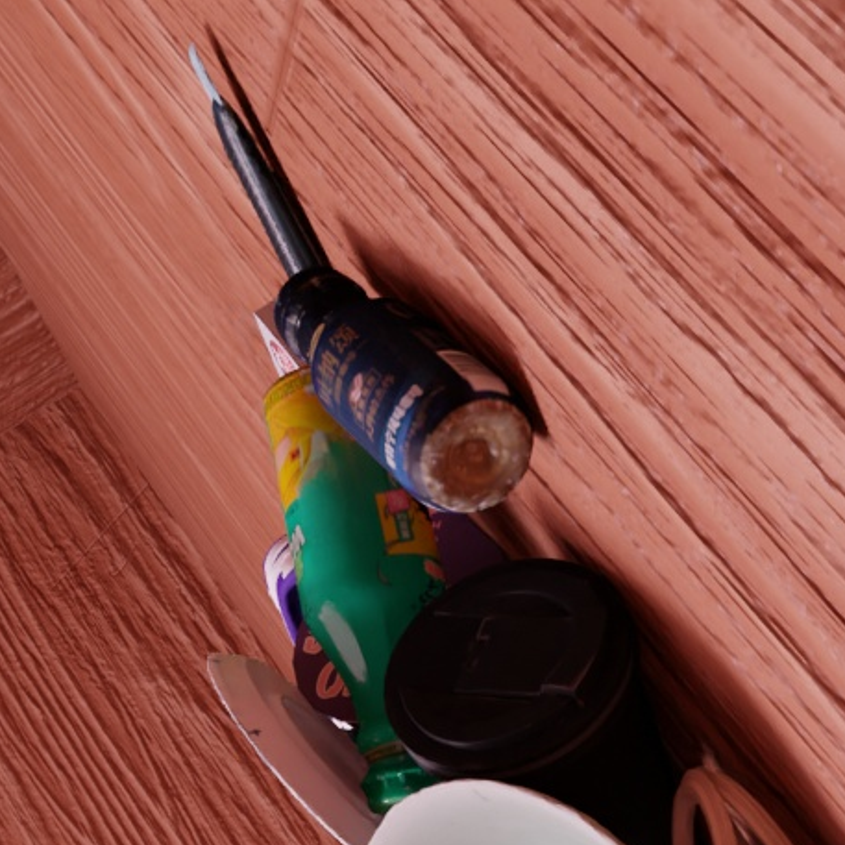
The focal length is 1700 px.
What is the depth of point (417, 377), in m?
0.660
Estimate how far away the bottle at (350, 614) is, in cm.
78.6
